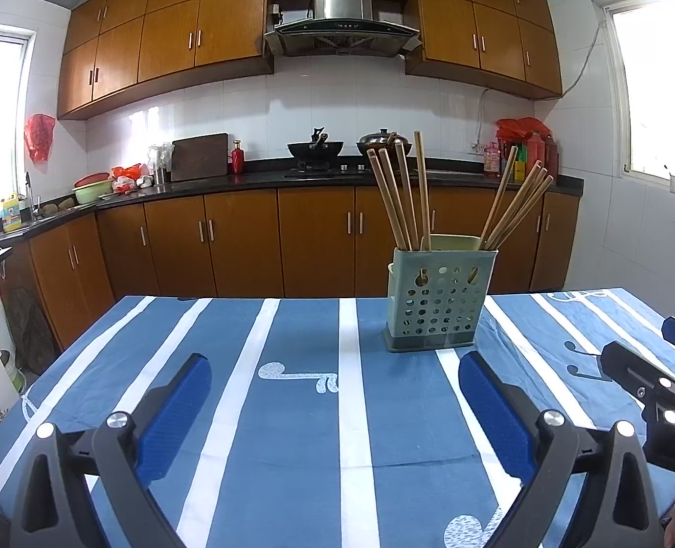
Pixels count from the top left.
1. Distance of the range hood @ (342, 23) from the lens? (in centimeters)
approximately 117.4 cm
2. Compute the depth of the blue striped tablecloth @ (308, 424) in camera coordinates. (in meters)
approximately 0.274 m
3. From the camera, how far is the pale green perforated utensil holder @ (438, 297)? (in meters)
approximately 0.356 m
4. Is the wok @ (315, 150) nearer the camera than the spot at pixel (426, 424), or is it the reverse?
the spot at pixel (426, 424)
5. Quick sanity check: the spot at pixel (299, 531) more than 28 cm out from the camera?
no
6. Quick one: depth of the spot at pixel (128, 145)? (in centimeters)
approximately 170.1 cm
